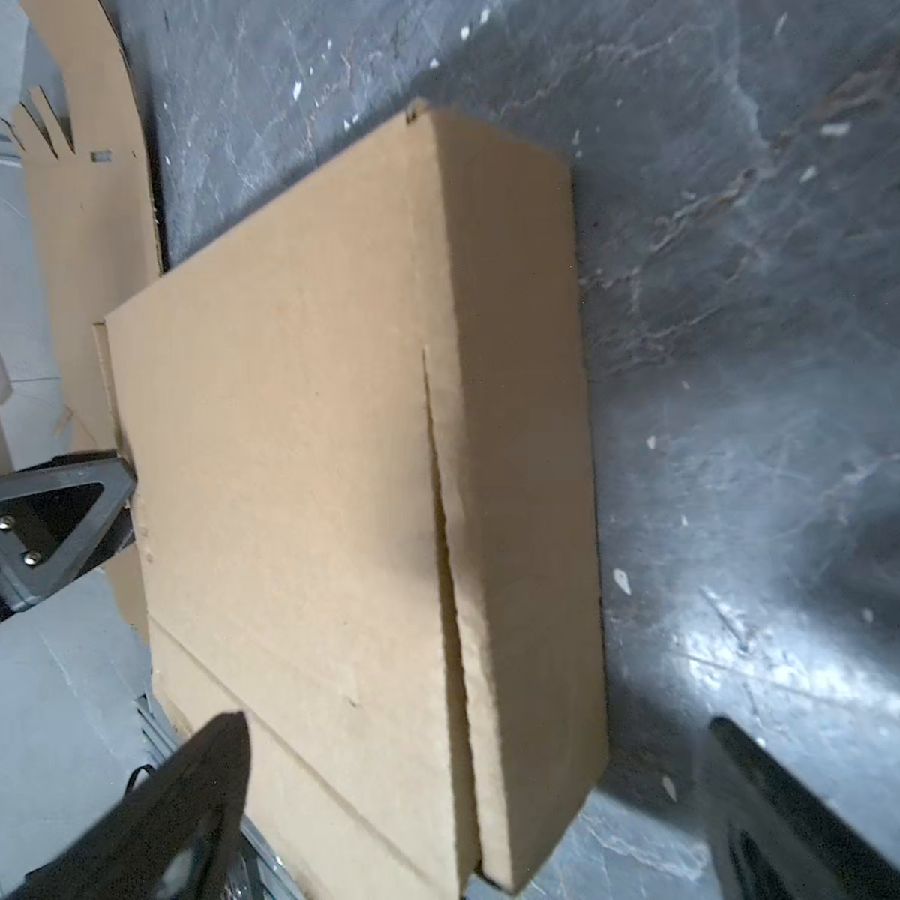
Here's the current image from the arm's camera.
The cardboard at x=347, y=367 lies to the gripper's left.
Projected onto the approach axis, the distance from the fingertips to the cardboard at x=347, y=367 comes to 0.058 m.
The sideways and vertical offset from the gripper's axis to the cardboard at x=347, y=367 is 0.029 m left and 0.049 m up.
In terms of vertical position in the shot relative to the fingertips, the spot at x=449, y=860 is further down.
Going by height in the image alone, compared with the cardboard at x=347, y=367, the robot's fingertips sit lower.
